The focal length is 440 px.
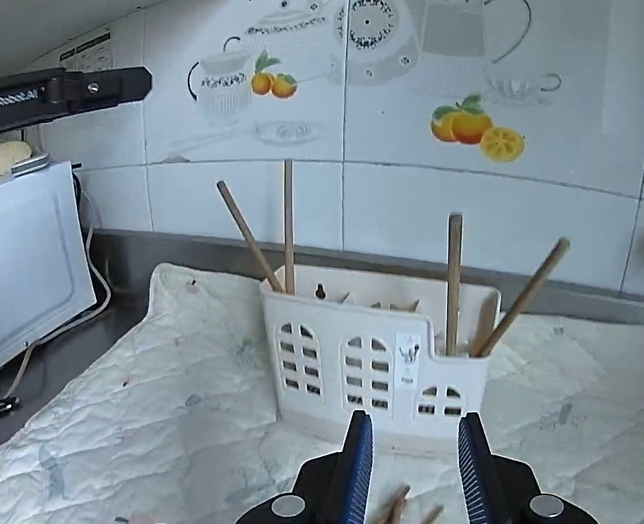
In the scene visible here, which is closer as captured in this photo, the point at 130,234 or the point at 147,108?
the point at 147,108

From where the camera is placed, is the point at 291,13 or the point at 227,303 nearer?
the point at 291,13

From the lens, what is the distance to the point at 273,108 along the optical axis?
513 millimetres

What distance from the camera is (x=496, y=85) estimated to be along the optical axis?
0.397 m

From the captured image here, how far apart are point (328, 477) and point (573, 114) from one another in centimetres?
42.7

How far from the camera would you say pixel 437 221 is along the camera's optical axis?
474 millimetres

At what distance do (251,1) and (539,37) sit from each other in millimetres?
343

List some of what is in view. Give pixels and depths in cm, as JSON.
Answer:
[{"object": "white utensil holder", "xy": [373, 359], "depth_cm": 33.6}, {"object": "quilted mat", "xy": [130, 437], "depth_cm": 39.0}]

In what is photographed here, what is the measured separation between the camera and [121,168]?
66.1 cm

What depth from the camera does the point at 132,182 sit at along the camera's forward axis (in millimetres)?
659

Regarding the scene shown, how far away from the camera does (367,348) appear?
335 millimetres

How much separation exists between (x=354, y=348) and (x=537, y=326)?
0.222 metres

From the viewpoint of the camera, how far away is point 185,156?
596mm

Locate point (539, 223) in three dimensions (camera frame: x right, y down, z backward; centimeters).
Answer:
(22.9, -4.7, -42.4)

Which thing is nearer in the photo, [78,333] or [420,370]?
[420,370]

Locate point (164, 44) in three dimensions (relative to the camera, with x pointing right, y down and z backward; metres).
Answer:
(-0.242, -0.317, -0.550)

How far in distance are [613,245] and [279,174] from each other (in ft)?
1.323

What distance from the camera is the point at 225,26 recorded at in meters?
0.503
